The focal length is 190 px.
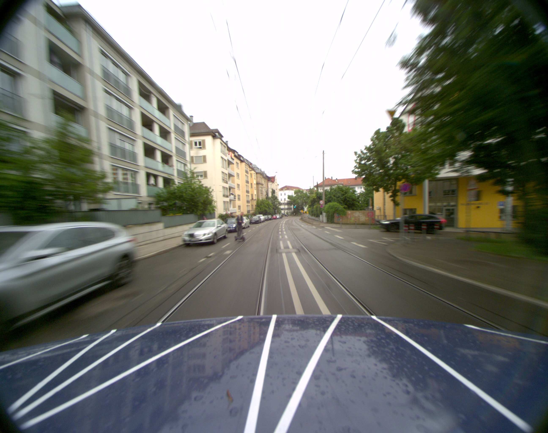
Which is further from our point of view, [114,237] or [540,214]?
[540,214]

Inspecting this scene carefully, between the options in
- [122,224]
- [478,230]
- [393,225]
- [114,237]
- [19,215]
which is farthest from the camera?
[478,230]

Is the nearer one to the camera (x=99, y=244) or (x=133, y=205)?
(x=99, y=244)

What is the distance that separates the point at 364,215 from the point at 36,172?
25932 mm

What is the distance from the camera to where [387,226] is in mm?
17154

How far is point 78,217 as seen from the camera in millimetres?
8101

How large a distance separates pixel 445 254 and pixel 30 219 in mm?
16491

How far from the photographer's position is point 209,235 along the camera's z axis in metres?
11.0

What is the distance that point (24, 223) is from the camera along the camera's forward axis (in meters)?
7.46

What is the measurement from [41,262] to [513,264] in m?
10.9

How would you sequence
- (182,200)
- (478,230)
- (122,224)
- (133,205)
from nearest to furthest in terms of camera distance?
(122,224), (133,205), (182,200), (478,230)

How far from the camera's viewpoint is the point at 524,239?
611 centimetres

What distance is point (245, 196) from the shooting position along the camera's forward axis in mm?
53394

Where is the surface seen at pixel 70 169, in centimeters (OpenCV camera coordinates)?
(-822, -198, 774)

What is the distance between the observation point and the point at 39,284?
113 inches

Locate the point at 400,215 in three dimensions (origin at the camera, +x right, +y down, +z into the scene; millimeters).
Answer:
(16102, -419, 24604)

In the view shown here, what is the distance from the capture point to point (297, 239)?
43.8 ft

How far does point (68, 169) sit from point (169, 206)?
11691 mm

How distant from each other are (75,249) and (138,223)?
8.59 m

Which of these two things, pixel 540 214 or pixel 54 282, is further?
pixel 540 214

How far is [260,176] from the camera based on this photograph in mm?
70558

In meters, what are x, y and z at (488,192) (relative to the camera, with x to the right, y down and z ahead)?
(24.07, -2.91, 21.72)

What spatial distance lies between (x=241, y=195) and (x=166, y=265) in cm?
4580
